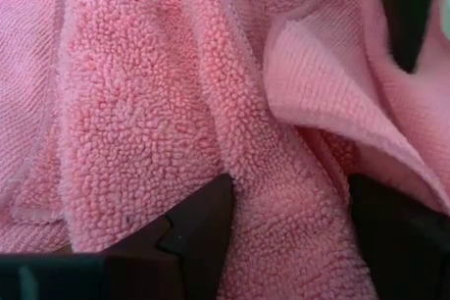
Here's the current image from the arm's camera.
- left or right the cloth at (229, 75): Left.
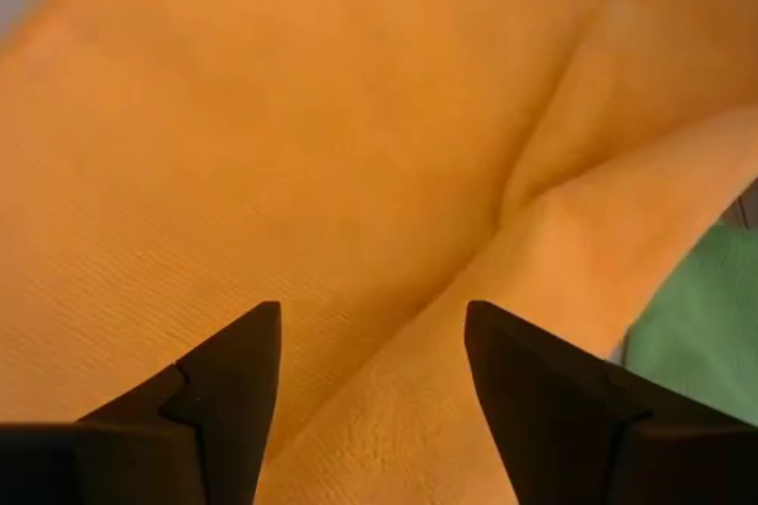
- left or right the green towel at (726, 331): Right.
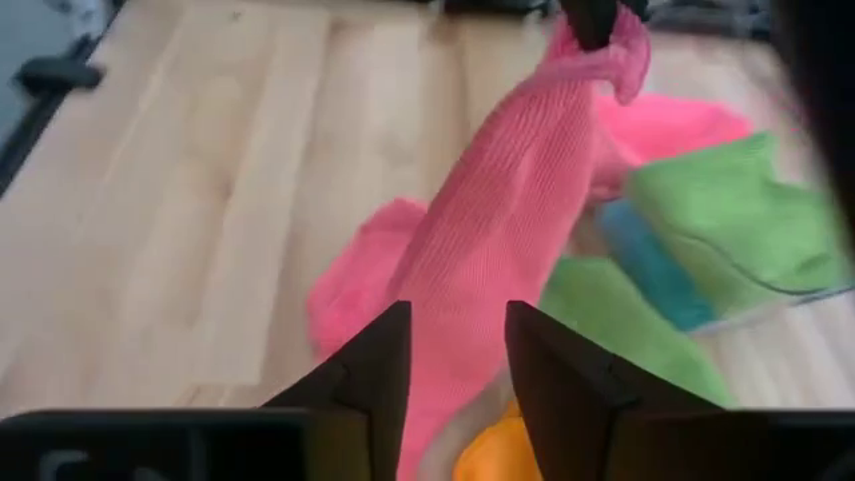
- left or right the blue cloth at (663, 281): Right.
